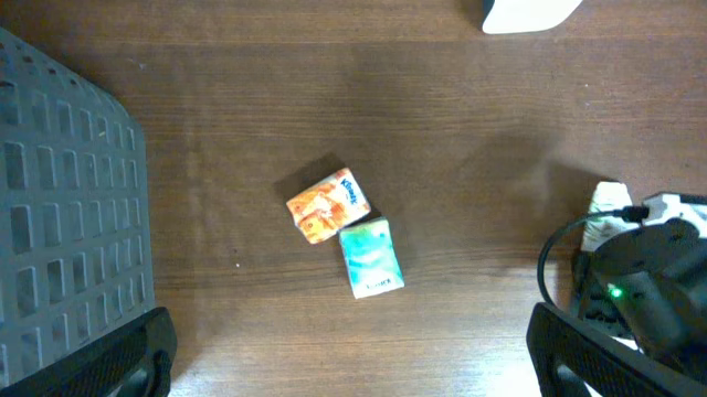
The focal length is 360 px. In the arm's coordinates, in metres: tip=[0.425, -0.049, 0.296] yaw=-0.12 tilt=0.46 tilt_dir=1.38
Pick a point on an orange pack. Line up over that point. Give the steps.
Orange pack: at (329, 205)
Where the gripper would land: (344, 231)
Error right in the picture: about -0.016 m
Error up in the picture: about 0.027 m
Picture right, in the arm's axes = (cos(yaw), sin(yaw)) = (cos(-0.12), sin(-0.12)) = (0.993, -0.120)
Picture up, in the arm's axes = (-sin(yaw), cos(yaw)) = (0.120, 0.993)
Move = error right * picture right + error up * picture up = -0.016 * (0.993, -0.120) + 0.027 * (0.120, 0.993) = (-0.013, 0.029) m
New position = tip + move = (0.425, -0.049) + (-0.013, 0.029) = (0.412, -0.020) m
Length of the move = sqrt((-0.013)^2 + 0.029^2) = 0.032 m
Lined up to begin with (within 0.02 m)? 0.032 >= 0.02, so no
